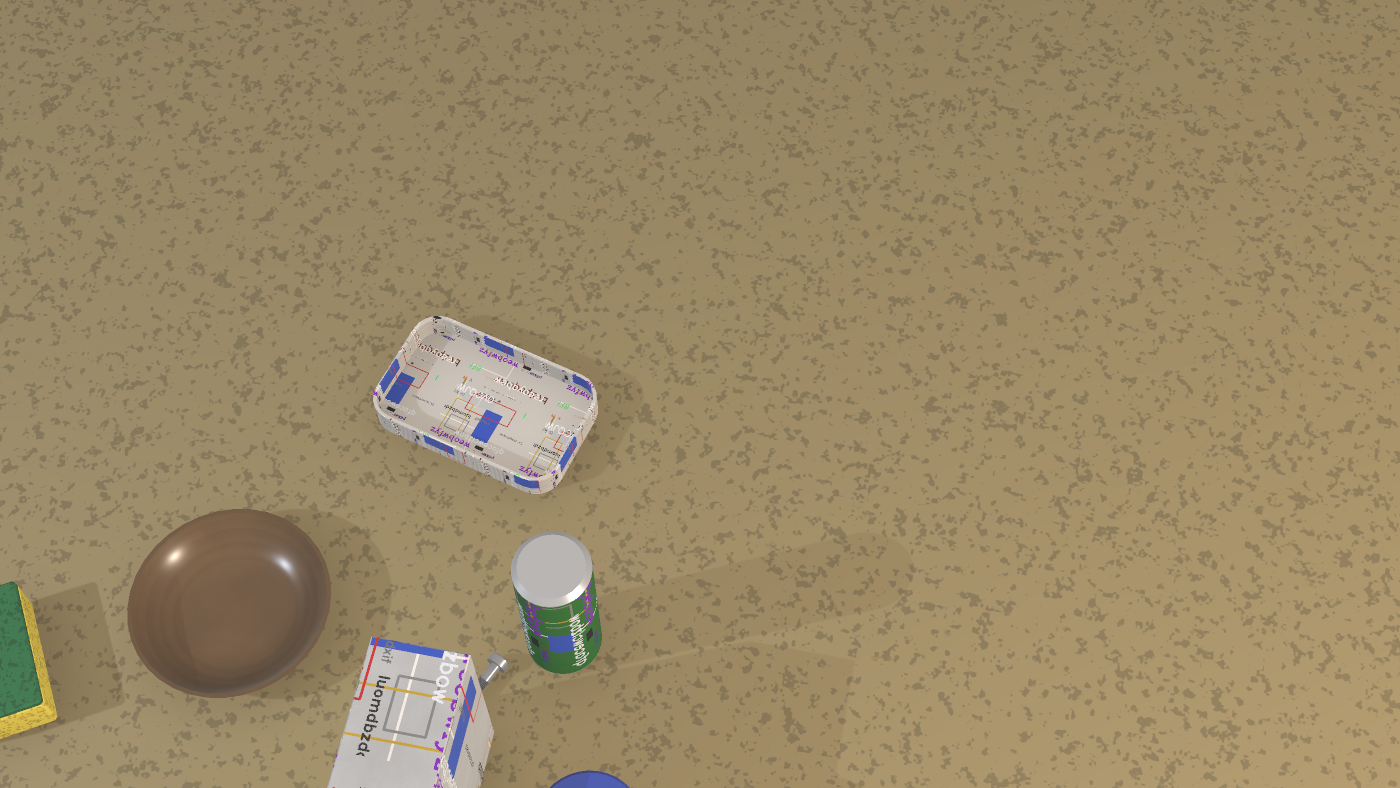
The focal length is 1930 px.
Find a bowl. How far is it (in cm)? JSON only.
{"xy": [229, 603], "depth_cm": 137.9}
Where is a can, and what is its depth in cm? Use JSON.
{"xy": [557, 601], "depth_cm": 124.1}
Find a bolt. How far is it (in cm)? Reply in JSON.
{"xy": [493, 669], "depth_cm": 134.8}
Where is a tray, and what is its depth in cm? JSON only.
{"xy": [486, 404], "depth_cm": 145.5}
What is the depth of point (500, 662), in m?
1.347
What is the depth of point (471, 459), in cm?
141.9
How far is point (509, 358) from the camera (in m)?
1.473
